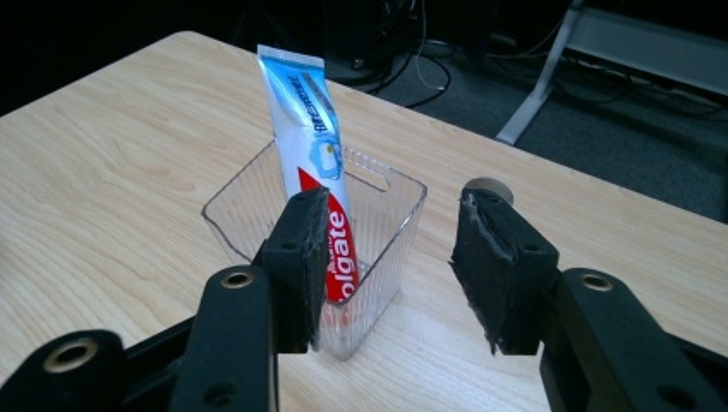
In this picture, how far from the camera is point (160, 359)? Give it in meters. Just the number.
0.064
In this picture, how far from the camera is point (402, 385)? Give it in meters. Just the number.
0.258
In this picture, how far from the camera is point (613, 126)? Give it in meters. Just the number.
1.460
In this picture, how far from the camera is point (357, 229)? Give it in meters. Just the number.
0.288
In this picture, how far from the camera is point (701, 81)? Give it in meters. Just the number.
1.231
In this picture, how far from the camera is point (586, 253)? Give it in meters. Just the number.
0.328
